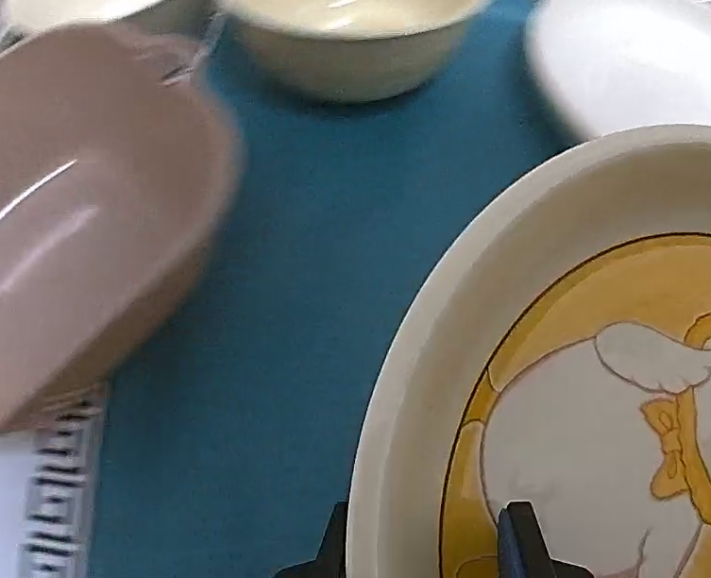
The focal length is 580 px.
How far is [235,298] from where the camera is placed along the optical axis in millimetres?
243

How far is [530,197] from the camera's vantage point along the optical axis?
0.12 metres

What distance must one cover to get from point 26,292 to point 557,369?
0.758 ft

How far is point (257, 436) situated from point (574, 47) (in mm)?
265

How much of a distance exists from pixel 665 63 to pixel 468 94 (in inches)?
5.30

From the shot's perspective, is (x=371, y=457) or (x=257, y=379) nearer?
(x=371, y=457)

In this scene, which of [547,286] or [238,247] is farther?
[238,247]

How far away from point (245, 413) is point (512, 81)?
0.24 meters

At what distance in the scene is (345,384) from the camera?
0.738ft

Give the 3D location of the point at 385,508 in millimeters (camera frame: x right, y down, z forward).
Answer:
(5, 37, 95)

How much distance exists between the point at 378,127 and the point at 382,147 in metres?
0.01

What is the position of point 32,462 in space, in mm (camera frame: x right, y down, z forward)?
(-135, 63, 204)

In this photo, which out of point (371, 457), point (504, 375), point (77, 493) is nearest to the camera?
point (371, 457)

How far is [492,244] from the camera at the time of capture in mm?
114

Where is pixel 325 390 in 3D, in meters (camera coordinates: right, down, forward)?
(-0.012, 0.039, 0.224)

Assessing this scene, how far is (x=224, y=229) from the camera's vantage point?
0.856ft

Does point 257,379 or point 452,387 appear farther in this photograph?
point 257,379

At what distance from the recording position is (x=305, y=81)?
0.28 m

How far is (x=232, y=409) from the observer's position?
8.61 inches

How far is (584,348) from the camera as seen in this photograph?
13.1 centimetres

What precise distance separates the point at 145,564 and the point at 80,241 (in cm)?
14.8

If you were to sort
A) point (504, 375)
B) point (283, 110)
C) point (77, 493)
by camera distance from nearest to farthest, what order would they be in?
point (504, 375) → point (77, 493) → point (283, 110)

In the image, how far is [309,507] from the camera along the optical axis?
200mm
